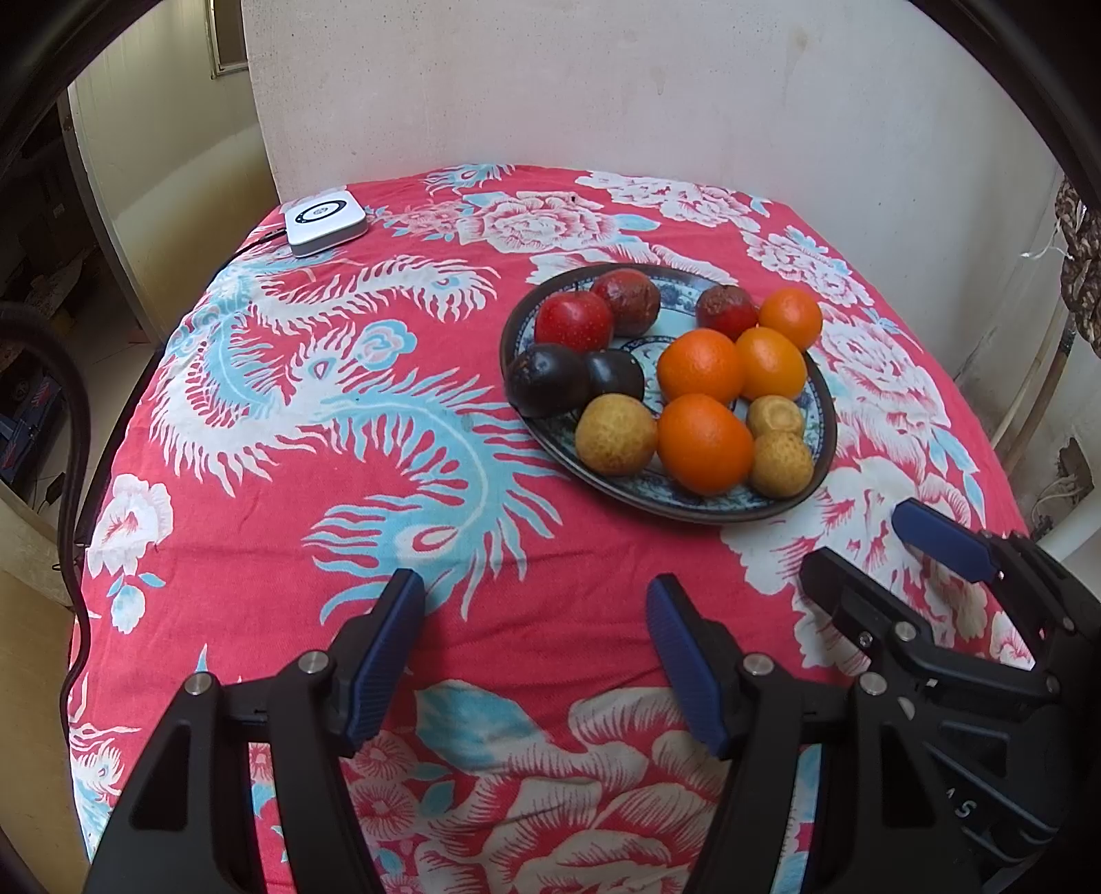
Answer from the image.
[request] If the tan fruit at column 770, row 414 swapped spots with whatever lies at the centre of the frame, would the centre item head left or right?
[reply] Right
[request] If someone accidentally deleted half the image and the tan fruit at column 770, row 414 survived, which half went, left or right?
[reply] Left
